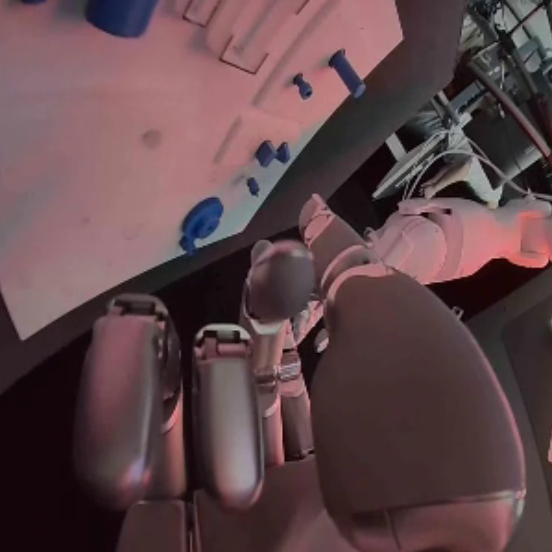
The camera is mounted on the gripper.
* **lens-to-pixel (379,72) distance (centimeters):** 30.9
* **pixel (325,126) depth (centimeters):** 36.9
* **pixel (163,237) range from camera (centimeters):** 30.9
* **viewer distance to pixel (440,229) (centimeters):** 30.9
